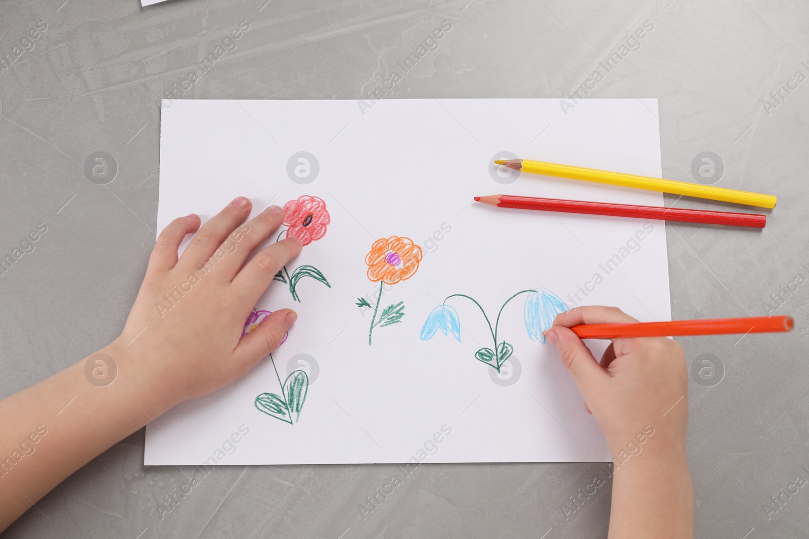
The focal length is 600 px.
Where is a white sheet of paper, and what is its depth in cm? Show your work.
Location: (460, 257)
Opposite edges: (169, 313), (659, 204)
Span in pixels = sqrt((659 - 169)^2 + (313 - 204)^2) = 502 px
Actual span: about 31.0 cm
Distance = focal length * actual span / span in pixels = 600 * 31.0 / 502 = 37.1 cm
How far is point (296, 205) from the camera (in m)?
0.372
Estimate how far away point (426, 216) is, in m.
0.370
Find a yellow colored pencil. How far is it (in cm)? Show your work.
Location: (642, 183)
Opposite edges: (494, 161), (776, 200)
Span in pixels = sqrt((776 - 494)^2 + (200 - 161)^2) = 285 px
Actual span: about 17.8 cm
Distance = focal length * actual span / span in pixels = 600 * 17.8 / 285 = 37.5 cm
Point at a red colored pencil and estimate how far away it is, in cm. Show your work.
Location: (628, 209)
Opposite edges: (475, 197), (766, 222)
Span in pixels = sqrt((766 - 475)^2 + (222 - 197)^2) = 292 px
Actual span: about 18.2 cm
Distance = focal length * actual span / span in pixels = 600 * 18.2 / 292 = 37.4 cm
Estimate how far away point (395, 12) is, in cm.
39.4
